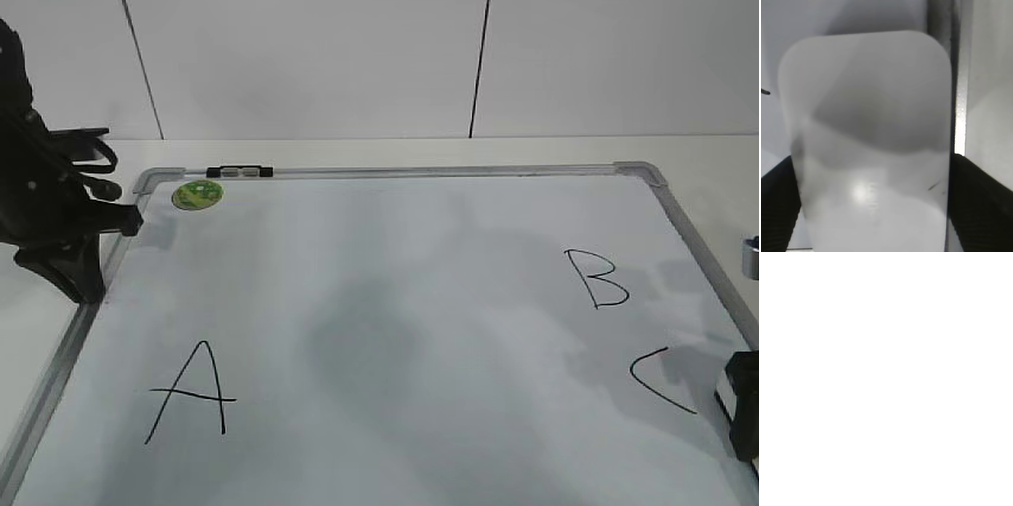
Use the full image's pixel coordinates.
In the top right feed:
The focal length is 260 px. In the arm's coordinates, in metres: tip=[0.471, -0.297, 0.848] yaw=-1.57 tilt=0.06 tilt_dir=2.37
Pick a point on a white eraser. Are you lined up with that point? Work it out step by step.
White eraser: at (868, 105)
Spot straight below the gripper: (872, 170)
Error right in the image ≈ -0.002 m
Error up in the image ≈ 0.040 m
Image right, in the arm's axes = (cos(yaw), sin(yaw)) = (cos(-1.57), sin(-1.57)) = (0.001, -1.000)
Image up, in the arm's axes = (-sin(yaw), cos(yaw)) = (1.000, 0.001)
Move = error right * image right + error up * image up = -0.002 * (0.001, -1.000) + 0.040 * (1.000, 0.001) = (0.040, 0.002) m
New position = tip + move = (0.471, -0.297) + (0.040, 0.002) = (0.511, -0.295) m
Distance to move = sqrt(0.040^2 + 0.002^2) = 0.040 m
Lined up (within 0.02 m)? 0.040 >= 0.02, so no
